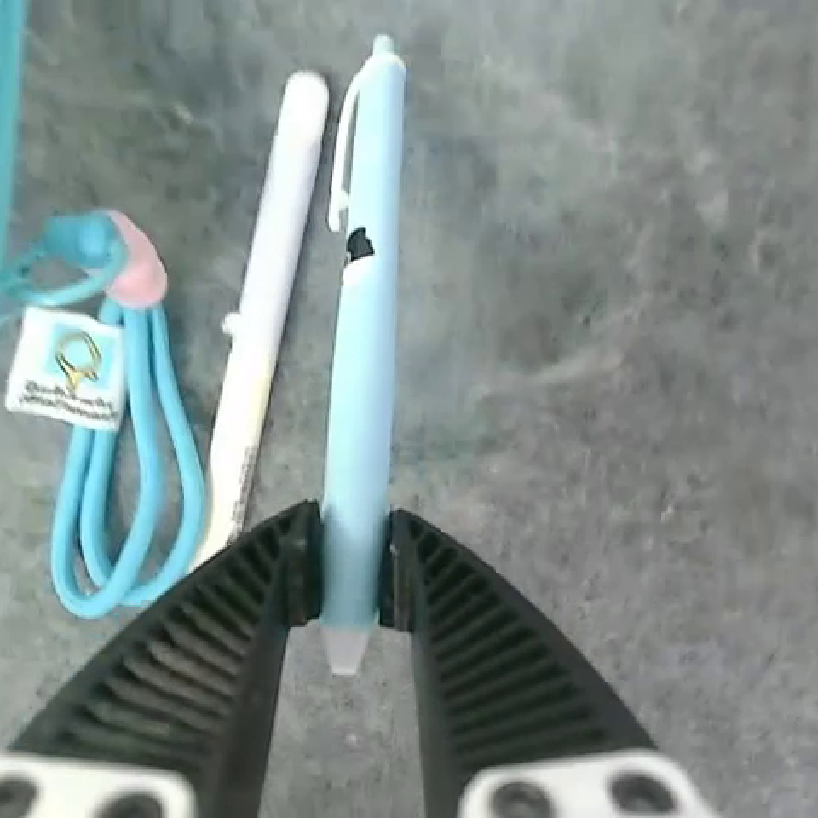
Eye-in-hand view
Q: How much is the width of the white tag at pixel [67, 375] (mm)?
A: 30 mm
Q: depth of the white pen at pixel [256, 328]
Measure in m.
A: I'd say 0.203 m.
